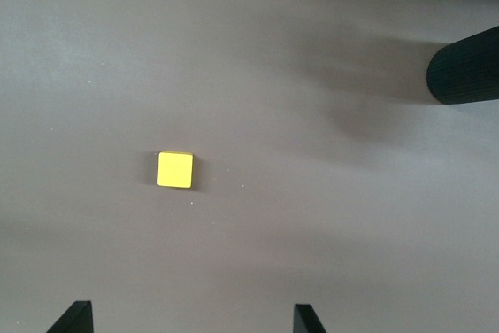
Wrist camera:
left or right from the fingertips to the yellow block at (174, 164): Left.
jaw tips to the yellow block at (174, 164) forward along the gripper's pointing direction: 0.35 meters.
